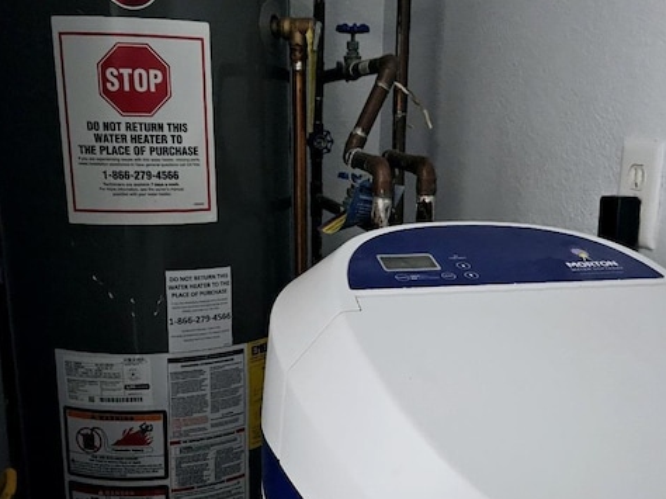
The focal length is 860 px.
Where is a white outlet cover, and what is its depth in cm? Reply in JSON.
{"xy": [644, 183], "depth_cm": 99.7}
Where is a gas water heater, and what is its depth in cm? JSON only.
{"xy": [142, 279], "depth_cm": 111.9}
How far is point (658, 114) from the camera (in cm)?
98.1
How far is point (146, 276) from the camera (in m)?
1.119
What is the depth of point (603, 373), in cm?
71.8
